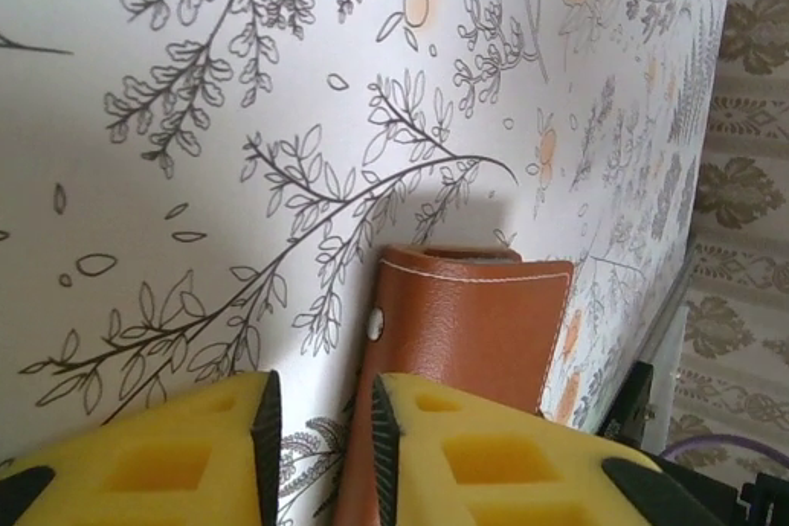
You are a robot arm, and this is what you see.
[request] Moving forward 6.2 cm along where it's aimed, does the hand stay short of the card holder at (478, 319)? Reply YES or NO.
[reply] NO
[request] What is the lateral distance, with direction, from the gripper tips to the card holder at (478, 319)?
[reply] right by 3.2 cm
